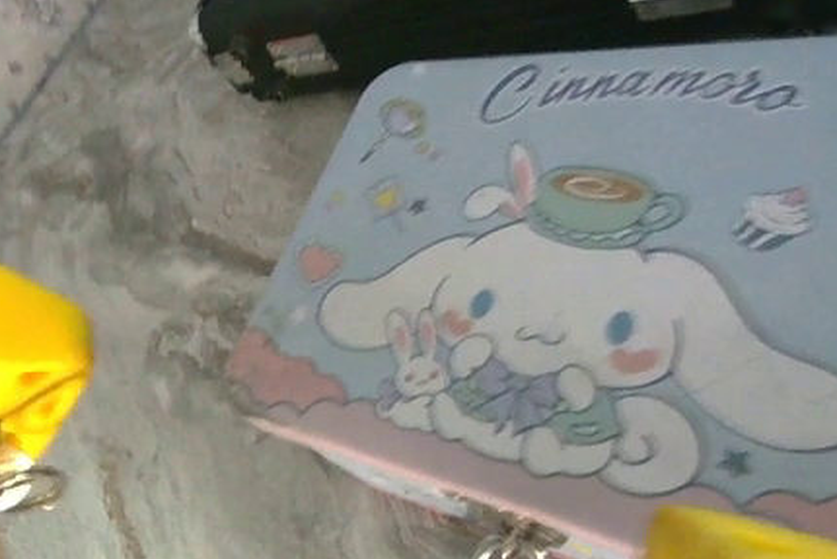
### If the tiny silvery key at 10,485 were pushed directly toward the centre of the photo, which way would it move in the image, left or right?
right

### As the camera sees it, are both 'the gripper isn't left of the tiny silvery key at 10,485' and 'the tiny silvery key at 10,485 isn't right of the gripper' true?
yes

